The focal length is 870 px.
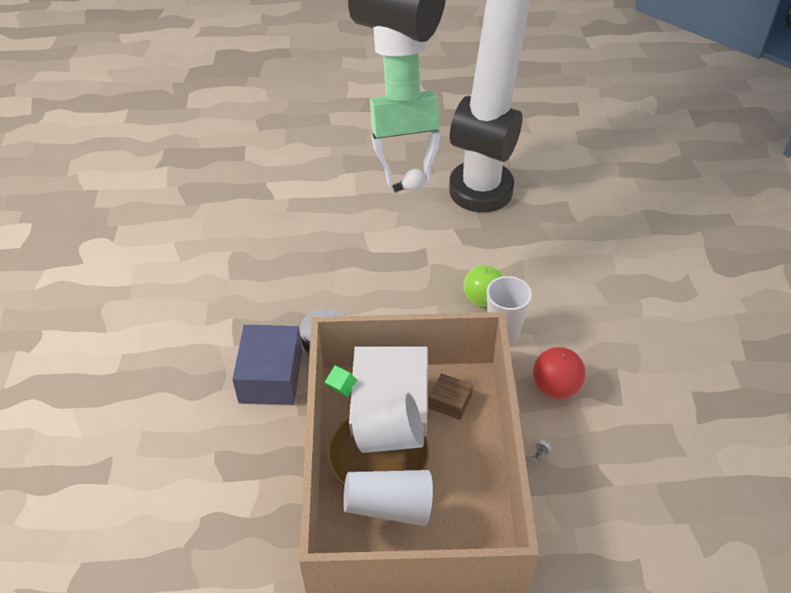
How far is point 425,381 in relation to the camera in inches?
51.39

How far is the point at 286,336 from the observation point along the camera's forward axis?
4.598 feet

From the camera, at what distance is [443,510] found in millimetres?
1265

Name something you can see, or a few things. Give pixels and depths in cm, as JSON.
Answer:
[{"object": "cup", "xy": [390, 495], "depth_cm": 116.3}, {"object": "bulb", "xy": [411, 181], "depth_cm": 132.9}]

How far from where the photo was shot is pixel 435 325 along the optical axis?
4.477 ft

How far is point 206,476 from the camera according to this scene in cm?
131.1

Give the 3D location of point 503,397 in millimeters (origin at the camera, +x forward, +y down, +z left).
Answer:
(1322, 152, -163)

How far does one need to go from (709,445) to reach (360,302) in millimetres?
617

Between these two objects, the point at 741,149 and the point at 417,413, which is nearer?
the point at 417,413

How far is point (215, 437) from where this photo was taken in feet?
4.446

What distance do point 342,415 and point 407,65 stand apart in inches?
21.36

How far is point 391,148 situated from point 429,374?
585 millimetres

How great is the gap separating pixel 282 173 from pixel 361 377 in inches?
24.02

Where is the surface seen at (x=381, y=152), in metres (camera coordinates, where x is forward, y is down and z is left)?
(1.297, -0.214, 0.021)

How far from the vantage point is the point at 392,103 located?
1259mm

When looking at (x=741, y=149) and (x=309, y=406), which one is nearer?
(x=309, y=406)

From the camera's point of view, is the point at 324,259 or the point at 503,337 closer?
the point at 503,337

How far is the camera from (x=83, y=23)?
2.146m
